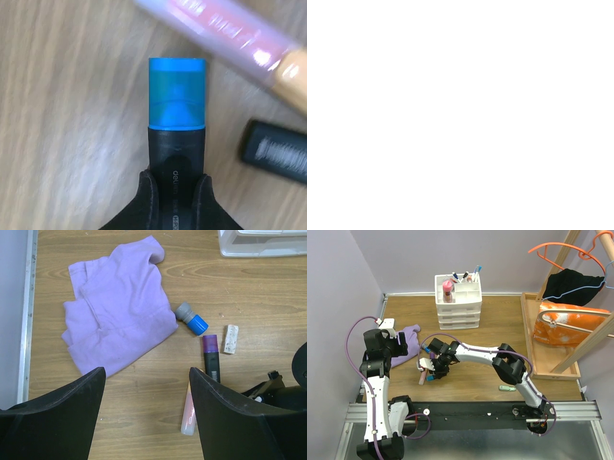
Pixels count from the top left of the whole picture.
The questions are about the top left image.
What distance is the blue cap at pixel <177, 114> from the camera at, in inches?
4.9 in
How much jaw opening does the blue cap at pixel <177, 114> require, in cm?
2.5 cm
